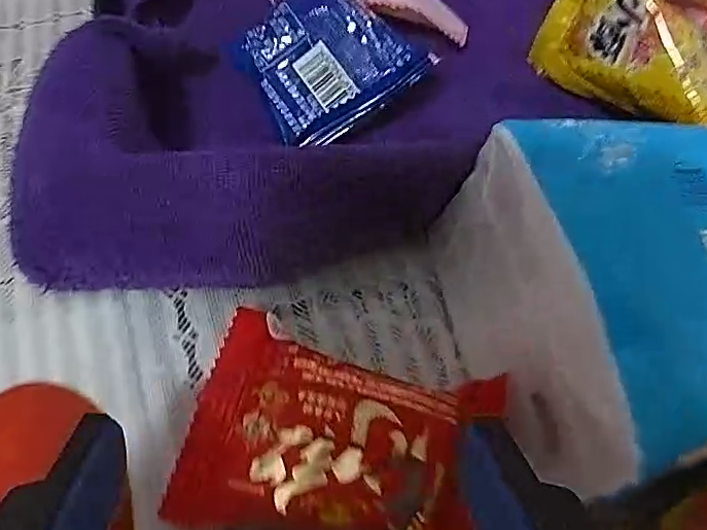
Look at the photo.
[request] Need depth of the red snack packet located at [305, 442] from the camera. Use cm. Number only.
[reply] 13.1
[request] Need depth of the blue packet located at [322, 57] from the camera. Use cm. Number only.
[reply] 18.8
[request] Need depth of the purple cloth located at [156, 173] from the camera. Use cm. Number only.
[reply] 14.4
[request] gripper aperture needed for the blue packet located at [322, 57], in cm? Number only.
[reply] 4.4
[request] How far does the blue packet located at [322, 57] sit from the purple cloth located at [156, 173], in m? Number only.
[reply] 0.074
